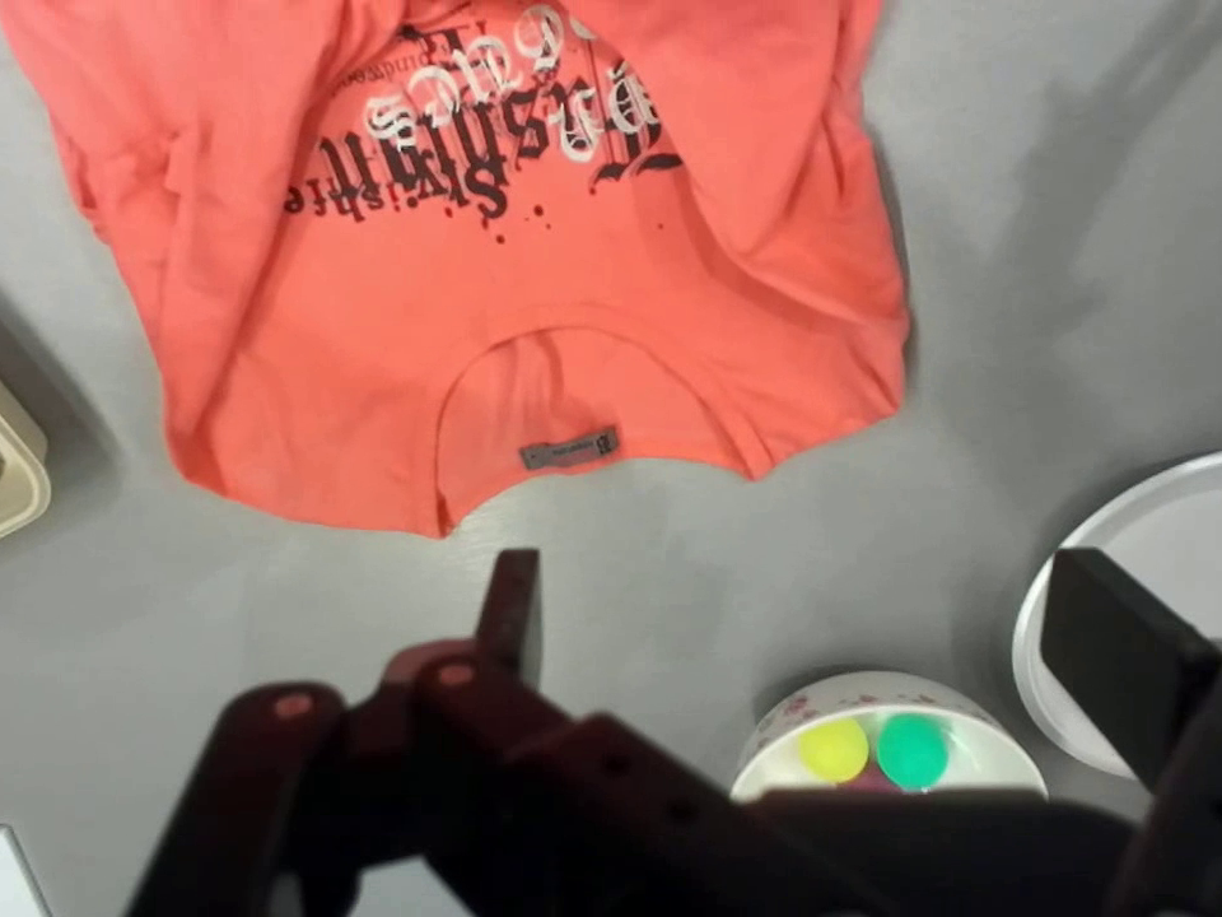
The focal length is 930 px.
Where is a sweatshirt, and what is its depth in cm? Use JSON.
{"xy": [581, 275], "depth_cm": 46.1}
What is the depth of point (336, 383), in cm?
49.3
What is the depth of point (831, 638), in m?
0.559
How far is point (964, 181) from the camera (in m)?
0.434
